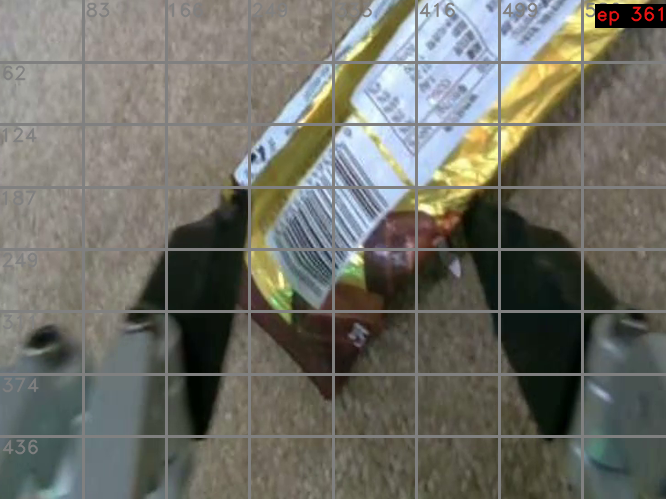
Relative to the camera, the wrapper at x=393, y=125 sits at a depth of 13.2 centimeters.
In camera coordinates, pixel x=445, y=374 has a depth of 13.0 centimeters.
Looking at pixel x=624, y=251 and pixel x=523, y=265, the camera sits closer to pixel x=523, y=265.
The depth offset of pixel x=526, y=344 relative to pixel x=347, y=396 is -4.3 centimeters.
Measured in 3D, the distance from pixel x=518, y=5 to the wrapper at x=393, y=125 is 4.5 centimeters.
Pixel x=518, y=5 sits 12.8 centimeters from the camera.
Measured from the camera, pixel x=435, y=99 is 13.1 centimeters away.
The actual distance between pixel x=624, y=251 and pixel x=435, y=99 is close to 6.0 centimeters.
